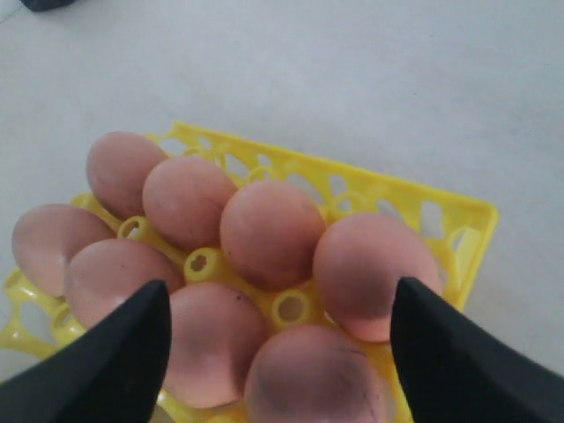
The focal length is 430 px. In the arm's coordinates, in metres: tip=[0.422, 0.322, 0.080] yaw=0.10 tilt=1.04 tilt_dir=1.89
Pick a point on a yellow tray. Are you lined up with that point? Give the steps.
Yellow tray: pixel (461, 215)
Where the gripper would land, going straight down: (300, 333)
Offset right in the image ≈ 0.060 m
Offset up in the image ≈ 0.056 m
Image right, in the arm's axes = (cos(yaw), sin(yaw)) = (cos(0.10), sin(0.10)) = (0.995, 0.100)
Image up, in the arm's axes = (-sin(yaw), cos(yaw)) = (-0.100, 0.995)
Move = offset right × image right + offset up × image up = 0.060 × (0.995, 0.100) + 0.056 × (-0.100, 0.995) = (0.054, 0.062) m
Target = tip + move = (0.422, 0.322) + (0.054, 0.062) = (0.476, 0.384) m
Distance to move = √(0.054² + 0.062²) = 0.082 m
Lined up (within 0.02 m)? 0.082 ≥ 0.02, so no
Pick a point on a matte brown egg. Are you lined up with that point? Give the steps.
Matte brown egg: pixel (110, 269)
Where the gripper would land, going straight down: (300, 333)
Offset right in the image ≈ -0.076 m
Offset up in the image ≈ 0.033 m
Image right, in the arm's axes = (cos(yaw), sin(yaw)) = (cos(0.10), sin(0.10)) = (0.995, 0.100)
Image up, in the arm's axes = (-sin(yaw), cos(yaw)) = (-0.100, 0.995)
Move = offset right × image right + offset up × image up = -0.076 × (0.995, 0.100) + 0.033 × (-0.100, 0.995) = (-0.079, 0.025) m
Target = tip + move = (0.422, 0.322) + (-0.079, 0.025) = (0.343, 0.347) m
Distance to move = √((-0.079)² + 0.025²) = 0.083 m
Lined up (within 0.02 m)? 0.083 ≥ 0.02, so no
